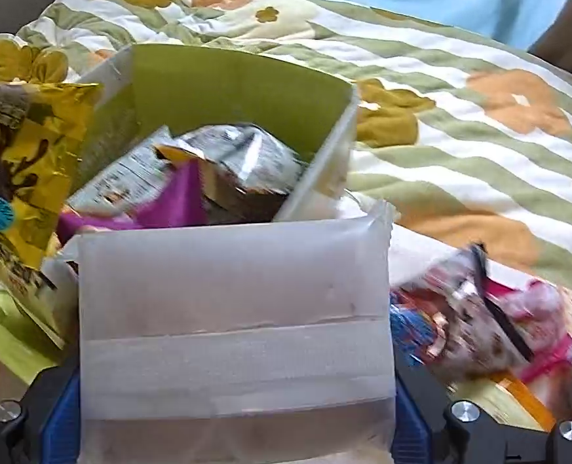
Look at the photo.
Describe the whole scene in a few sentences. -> A gripper holds a pale, semi-transparent packet up close to the camera. Behind it is an open box with a green inside, holding shiny wrappers, and more colourful packets lie to the right. Everything sits in front of a striped, flowery fabric.
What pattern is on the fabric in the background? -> It has wavy green and white stripes with orange and brown flowers.
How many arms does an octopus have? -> An octopus has eight arms.
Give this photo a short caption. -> Gripper holding a pale packet near snack-like wrappers
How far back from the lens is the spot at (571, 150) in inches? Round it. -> 27 inches
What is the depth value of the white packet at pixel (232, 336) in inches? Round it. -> 4 inches
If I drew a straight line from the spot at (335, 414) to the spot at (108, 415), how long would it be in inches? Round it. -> 2 inches
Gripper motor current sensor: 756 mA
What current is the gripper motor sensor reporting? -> The gripper motor sensor is reporting 756 mA.
